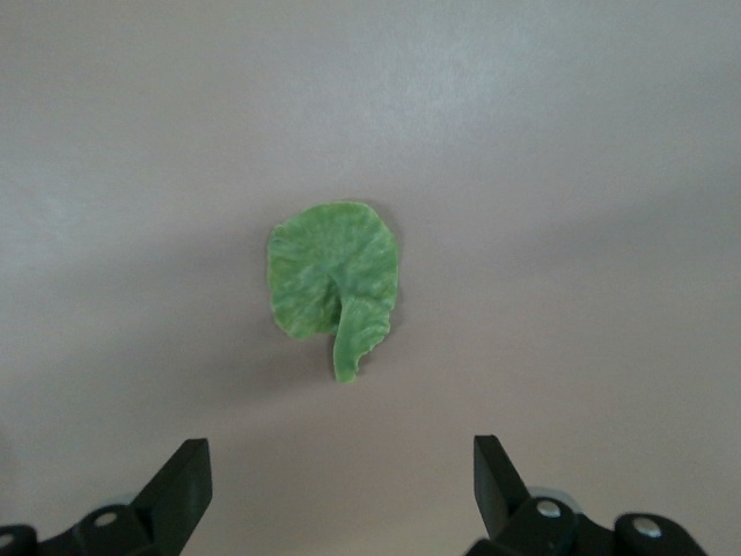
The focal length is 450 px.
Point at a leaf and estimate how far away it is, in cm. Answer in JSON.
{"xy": [332, 255], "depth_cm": 35.5}
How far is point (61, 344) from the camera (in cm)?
36.8
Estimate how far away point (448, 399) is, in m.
0.392
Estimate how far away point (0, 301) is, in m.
0.358
